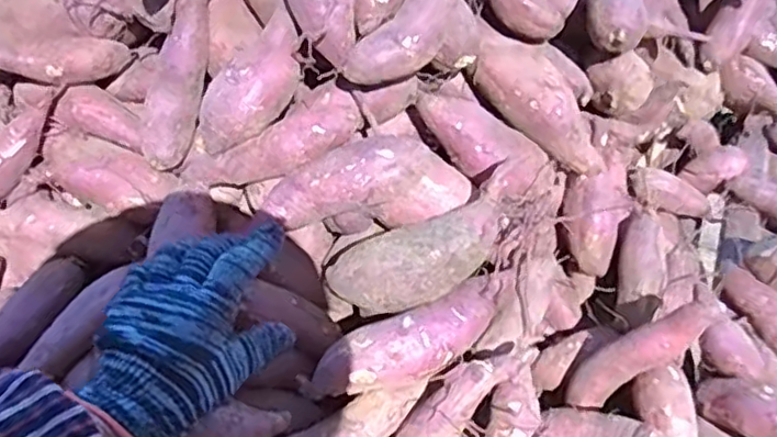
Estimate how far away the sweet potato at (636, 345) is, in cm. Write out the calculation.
Edge pixels: (565, 402), (719, 305)
True span ~ 15.1 cm
Apparent span = sqrt((719 - 565)**2 + (402 - 305)**2) = 182 px
Focal length ~ 700 px
Depth = focal length * true span / apparent span = 700 * 15.1 / 182 = 58.1 cm
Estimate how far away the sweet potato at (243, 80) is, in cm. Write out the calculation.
Edge pixels: (298, 38), (202, 145)
True span ~ 11.7 cm
Apparent span = sqrt((298 - 202)**2 + (145 - 38)**2) = 144 px
Depth = focal length * true span / apparent span = 700 * 11.7 / 144 = 56.9 cm
